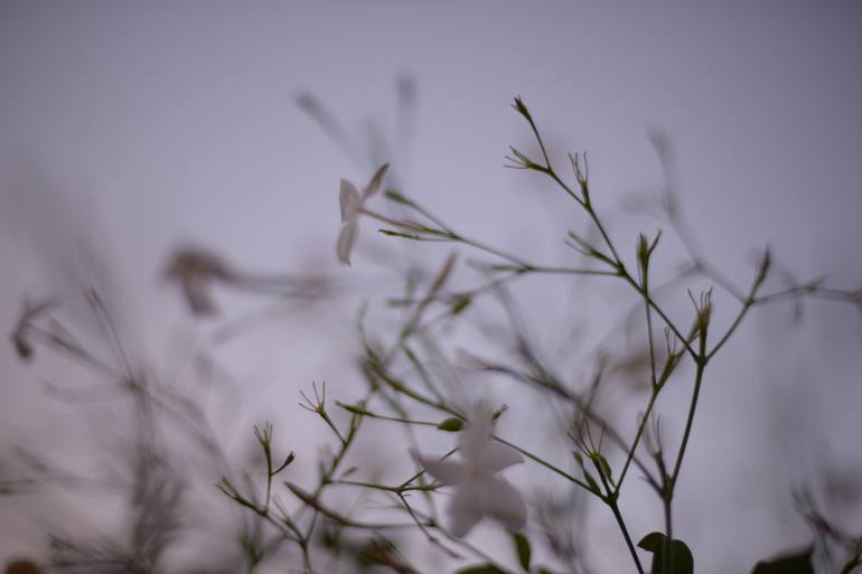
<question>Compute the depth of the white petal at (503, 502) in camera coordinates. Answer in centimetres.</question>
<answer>16.0 cm.</answer>
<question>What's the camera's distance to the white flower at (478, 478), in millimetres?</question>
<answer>166 mm.</answer>
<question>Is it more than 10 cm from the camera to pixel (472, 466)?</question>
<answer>Yes.</answer>
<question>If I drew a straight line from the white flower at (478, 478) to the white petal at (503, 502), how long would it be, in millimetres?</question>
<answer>10 mm.</answer>
